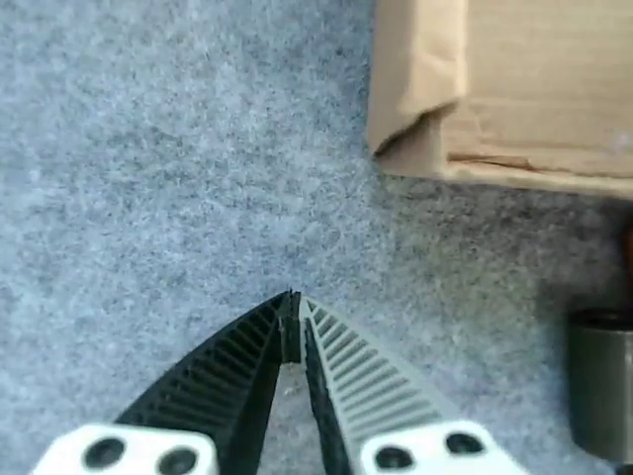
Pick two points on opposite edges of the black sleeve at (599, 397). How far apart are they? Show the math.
Physical size ≈ 3.6 cm
Endpoints: (599, 308), (599, 456)
Size in the image = 456 - 308 = 148 px
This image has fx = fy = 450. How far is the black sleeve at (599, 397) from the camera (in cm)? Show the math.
Depth = focal length * physical size / size in the image = 450 * 3.6 / 148 = 10.9 cm
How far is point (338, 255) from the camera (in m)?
0.118
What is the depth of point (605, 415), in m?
0.107
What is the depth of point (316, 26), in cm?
11.3
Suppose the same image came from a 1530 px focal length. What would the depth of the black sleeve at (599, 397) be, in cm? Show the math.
Depth = focal length * physical size / size in the image = 1530 * 3.6 / 148 = 37.2 cm
